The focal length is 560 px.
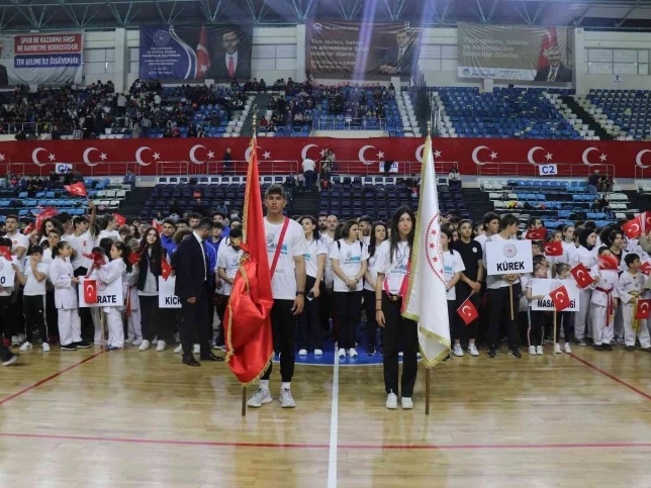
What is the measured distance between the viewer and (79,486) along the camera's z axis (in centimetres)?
339

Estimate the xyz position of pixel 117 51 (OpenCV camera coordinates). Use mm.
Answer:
(-10361, -9628, 28029)

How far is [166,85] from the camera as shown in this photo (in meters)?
28.2

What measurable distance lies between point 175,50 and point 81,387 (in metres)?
24.9

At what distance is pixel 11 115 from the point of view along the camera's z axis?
2507 cm

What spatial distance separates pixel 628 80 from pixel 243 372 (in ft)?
96.8

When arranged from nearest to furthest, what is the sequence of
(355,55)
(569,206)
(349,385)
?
(349,385), (569,206), (355,55)

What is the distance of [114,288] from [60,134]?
18775 mm

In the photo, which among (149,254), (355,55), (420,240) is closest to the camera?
(420,240)

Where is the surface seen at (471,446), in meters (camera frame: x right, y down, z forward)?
(1.06, 1.46, 4.07)

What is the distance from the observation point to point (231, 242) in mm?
6807

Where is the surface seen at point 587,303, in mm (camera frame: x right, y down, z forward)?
(3690, 840, 7917)

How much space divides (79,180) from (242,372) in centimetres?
1703

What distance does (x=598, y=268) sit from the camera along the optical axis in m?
7.70

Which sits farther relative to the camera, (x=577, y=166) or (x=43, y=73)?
(x=43, y=73)

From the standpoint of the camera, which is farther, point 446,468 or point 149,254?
point 149,254

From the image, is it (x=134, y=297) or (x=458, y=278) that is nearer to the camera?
(x=458, y=278)

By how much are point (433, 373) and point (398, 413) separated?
1543mm

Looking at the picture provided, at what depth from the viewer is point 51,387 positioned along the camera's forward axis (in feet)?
18.3

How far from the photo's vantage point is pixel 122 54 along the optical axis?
92.0 feet

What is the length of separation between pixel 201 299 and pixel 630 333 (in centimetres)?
571

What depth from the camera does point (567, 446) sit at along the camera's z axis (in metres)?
4.07

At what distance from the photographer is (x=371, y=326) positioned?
719cm
